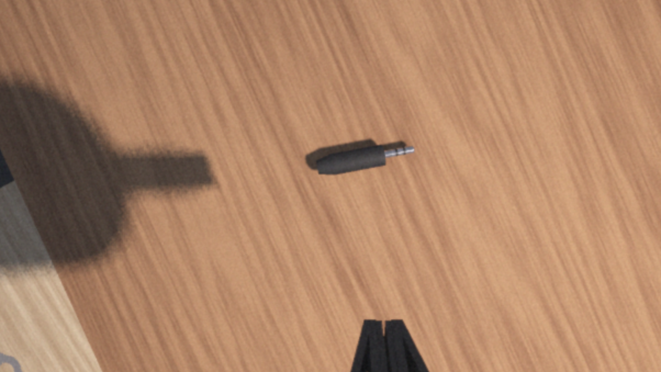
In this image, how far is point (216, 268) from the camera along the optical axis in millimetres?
193

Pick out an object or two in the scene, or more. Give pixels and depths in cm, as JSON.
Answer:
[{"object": "plug", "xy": [358, 159], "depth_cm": 18.4}]

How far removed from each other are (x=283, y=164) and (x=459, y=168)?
0.08 m

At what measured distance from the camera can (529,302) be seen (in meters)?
0.20

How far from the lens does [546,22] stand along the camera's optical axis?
195 mm

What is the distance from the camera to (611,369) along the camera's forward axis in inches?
7.74

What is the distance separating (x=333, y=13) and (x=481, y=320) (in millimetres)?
156

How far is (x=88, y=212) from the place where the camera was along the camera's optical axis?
0.630ft

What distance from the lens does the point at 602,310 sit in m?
0.20

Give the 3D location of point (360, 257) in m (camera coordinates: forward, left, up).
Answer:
(0.194, -0.014, -0.033)

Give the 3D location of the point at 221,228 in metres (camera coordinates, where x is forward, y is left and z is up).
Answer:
(0.193, 0.049, -0.019)

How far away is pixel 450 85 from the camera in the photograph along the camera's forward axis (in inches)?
7.65

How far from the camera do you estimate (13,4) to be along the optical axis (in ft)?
0.62

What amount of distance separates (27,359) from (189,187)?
105 millimetres

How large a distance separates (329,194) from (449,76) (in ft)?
0.25
